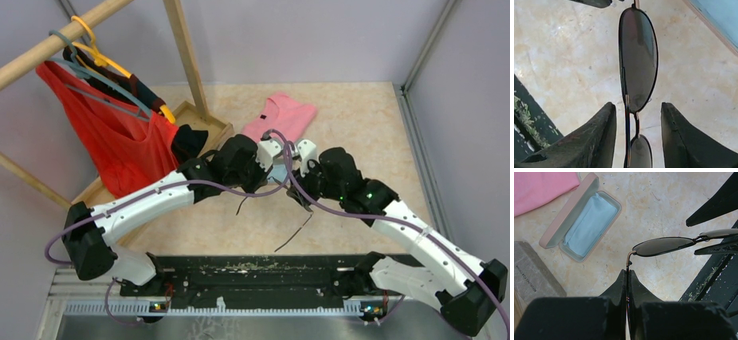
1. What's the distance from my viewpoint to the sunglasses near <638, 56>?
14.8cm
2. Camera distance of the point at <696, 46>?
32.4cm
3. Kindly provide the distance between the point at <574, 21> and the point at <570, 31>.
1.5cm
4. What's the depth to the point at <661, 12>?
33.4cm
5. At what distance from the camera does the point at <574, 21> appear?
35.7cm
